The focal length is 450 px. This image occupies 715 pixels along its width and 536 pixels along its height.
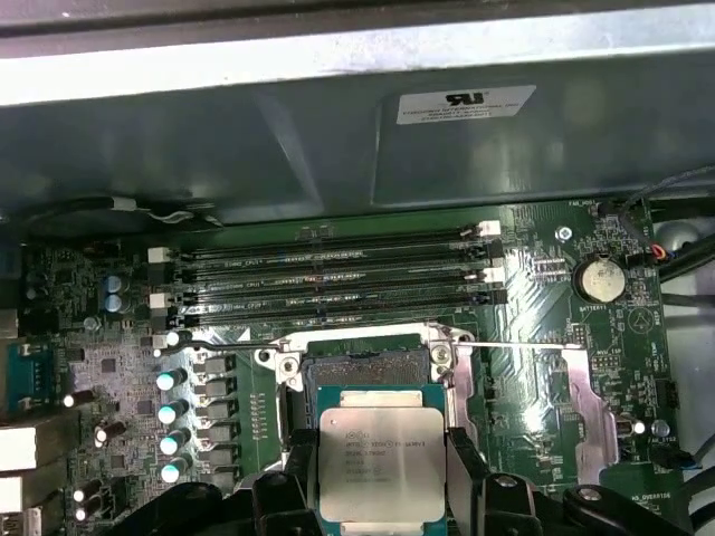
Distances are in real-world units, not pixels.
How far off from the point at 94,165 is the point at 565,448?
22.0cm

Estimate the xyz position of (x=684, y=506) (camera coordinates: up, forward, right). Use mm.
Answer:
(-103, 192, 144)

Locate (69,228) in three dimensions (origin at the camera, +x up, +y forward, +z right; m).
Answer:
(0.019, 0.192, -0.125)

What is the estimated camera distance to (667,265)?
21.9cm

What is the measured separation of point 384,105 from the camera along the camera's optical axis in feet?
0.33

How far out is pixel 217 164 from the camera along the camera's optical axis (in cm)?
13.1

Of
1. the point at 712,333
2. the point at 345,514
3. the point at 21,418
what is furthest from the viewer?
the point at 712,333

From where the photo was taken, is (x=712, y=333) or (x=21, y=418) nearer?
(x=21, y=418)

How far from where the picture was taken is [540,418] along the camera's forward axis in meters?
0.21

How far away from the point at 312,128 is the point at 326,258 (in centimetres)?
10.5

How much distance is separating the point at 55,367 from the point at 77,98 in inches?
7.53

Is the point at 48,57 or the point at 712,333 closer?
the point at 48,57

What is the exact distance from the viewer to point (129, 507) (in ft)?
0.67

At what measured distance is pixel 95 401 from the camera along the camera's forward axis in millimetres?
208

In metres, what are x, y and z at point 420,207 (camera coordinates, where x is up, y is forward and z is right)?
(0.031, 0.209, 0.031)

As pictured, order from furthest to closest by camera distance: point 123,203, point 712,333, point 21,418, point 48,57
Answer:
point 712,333, point 21,418, point 123,203, point 48,57

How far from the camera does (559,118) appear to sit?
116 mm

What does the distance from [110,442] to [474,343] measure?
0.581ft

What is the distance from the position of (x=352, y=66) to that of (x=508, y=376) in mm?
179

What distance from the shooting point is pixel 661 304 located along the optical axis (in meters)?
0.21

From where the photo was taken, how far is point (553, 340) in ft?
0.68

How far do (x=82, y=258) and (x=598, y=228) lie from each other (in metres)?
0.25
